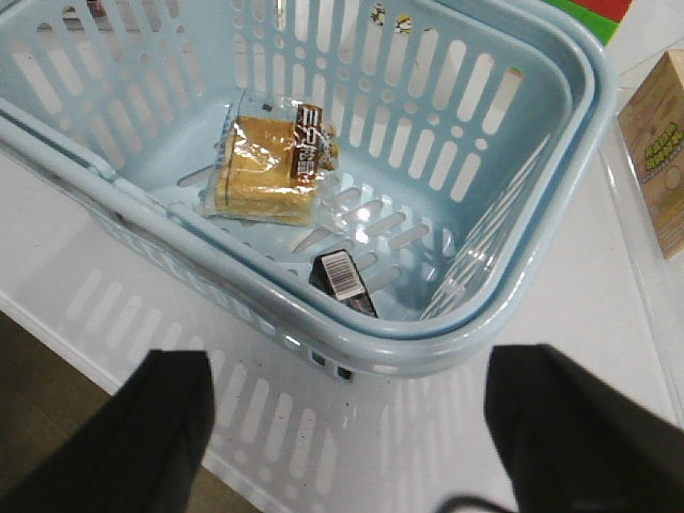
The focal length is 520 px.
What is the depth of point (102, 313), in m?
0.388
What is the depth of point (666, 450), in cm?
7.0
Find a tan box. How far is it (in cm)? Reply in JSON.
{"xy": [652, 120], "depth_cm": 45.6}
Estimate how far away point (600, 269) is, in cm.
43.5
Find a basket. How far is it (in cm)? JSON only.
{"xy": [471, 107], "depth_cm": 34.9}
